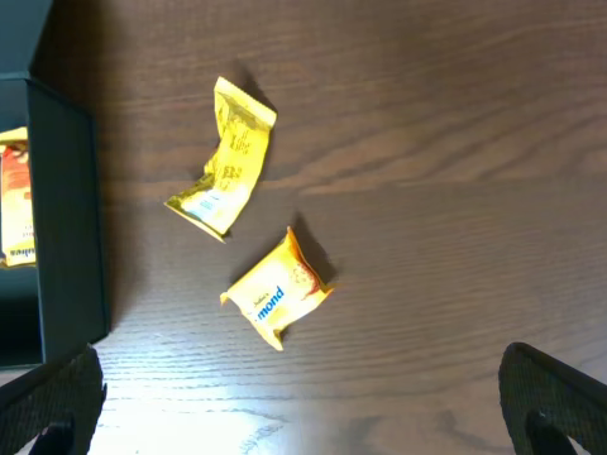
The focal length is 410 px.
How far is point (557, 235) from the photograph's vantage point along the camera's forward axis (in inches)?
13.03

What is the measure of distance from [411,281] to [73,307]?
0.250 m

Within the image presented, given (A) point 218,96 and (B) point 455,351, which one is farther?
(B) point 455,351

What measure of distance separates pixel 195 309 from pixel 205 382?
0.194ft

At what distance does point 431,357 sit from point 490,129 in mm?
188

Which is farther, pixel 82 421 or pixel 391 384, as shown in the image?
pixel 391 384

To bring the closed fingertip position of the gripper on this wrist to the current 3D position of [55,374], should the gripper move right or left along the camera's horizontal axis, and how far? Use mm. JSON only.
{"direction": "left", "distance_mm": 47}

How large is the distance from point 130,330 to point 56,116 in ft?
0.559

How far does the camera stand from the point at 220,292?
32.6 cm

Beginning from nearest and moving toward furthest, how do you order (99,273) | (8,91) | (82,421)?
(82,421)
(8,91)
(99,273)

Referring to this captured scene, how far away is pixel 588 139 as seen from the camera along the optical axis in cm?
33.2

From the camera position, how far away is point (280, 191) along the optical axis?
12.91 inches

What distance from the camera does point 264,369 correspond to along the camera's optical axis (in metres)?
0.326

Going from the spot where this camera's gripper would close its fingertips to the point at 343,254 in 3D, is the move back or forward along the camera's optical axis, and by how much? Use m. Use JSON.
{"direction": "forward", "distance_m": 0.233}

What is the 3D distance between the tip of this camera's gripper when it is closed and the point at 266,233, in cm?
23.6

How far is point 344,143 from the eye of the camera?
329 mm

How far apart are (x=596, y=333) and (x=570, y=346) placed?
0.023 m

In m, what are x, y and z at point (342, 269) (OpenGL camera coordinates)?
(0.030, -0.034, -0.328)

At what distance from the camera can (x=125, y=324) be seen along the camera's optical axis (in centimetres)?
32.5

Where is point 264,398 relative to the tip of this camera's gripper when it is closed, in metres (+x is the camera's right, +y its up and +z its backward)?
(-0.029, -0.102, -0.231)

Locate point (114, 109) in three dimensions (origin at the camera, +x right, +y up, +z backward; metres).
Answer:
(-0.153, 0.096, -0.327)

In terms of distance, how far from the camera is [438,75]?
0.331 metres

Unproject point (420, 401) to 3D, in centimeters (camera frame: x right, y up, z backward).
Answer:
(9.3, -13.8, -32.8)

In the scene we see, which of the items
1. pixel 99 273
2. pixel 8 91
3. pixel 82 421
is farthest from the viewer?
pixel 99 273

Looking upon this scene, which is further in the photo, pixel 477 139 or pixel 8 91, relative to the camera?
pixel 477 139

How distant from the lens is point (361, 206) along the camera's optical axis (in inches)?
12.94

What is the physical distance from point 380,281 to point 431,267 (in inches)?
1.69
